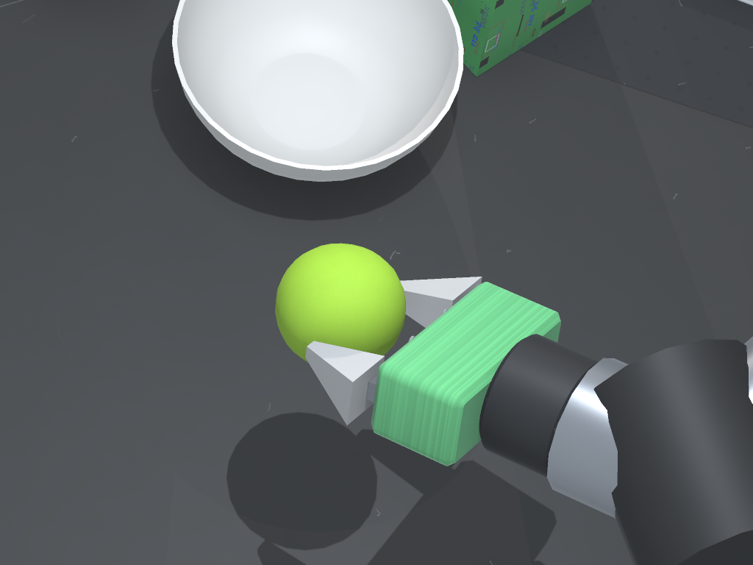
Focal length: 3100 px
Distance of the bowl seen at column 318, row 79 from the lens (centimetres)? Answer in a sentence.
The z-distance from the camera to the bowl seen at column 318, row 79 is 193 centimetres.
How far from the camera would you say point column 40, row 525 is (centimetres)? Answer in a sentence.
The camera depth at point column 40, row 525 is 177 centimetres.
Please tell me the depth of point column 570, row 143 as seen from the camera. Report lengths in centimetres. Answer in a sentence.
The camera sees point column 570, row 143 at a depth of 194 centimetres.
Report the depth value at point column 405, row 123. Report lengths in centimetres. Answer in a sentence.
The distance from the camera to point column 405, row 123 is 191 centimetres.
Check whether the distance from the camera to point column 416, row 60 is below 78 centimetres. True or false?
false
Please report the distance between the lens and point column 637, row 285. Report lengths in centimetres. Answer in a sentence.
Along the camera's viewing axis, point column 637, row 285 is 189 centimetres out.
